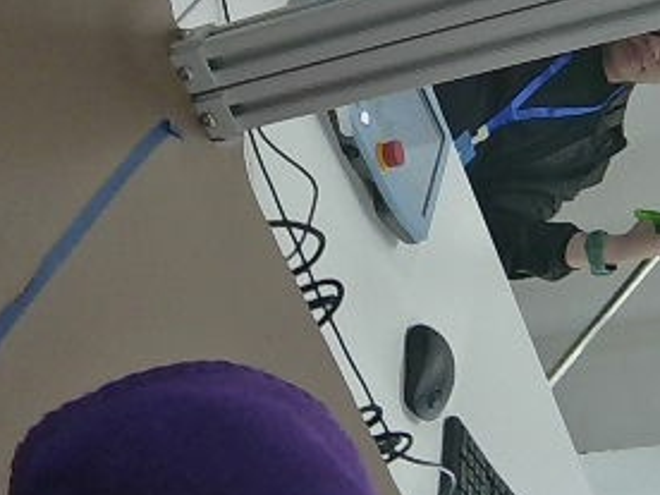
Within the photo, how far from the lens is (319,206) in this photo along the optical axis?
106.2 centimetres

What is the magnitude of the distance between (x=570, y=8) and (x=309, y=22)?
0.150m

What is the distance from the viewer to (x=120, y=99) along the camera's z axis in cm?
62.7

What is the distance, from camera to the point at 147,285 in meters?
0.623

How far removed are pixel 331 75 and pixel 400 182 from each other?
551 mm

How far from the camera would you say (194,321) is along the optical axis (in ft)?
2.161

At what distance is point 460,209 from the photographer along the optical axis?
57.29 inches

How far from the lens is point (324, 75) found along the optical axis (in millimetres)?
653

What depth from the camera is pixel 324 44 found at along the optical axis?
25.33 inches

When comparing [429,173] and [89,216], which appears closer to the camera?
[89,216]

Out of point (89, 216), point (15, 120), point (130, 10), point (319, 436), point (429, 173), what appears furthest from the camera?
point (429, 173)

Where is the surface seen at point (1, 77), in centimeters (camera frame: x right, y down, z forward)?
(-16.0, -8.3, 54.2)

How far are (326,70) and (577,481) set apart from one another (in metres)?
1.241

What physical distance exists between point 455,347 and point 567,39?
0.773 m

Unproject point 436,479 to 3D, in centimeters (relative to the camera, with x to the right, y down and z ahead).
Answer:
(11.3, 24.5, 119.5)

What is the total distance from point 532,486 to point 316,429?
140.7 cm

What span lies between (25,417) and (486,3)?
0.321 m

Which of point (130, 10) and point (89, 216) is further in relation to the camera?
point (130, 10)

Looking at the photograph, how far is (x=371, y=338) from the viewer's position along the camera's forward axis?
112.3 cm

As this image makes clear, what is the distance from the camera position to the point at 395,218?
1.189 meters

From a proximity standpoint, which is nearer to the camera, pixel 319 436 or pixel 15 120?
pixel 319 436

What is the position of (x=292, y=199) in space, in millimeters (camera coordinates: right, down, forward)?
(-33, -43, 1004)

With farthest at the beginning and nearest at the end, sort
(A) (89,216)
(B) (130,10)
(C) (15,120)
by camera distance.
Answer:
(B) (130,10)
(A) (89,216)
(C) (15,120)
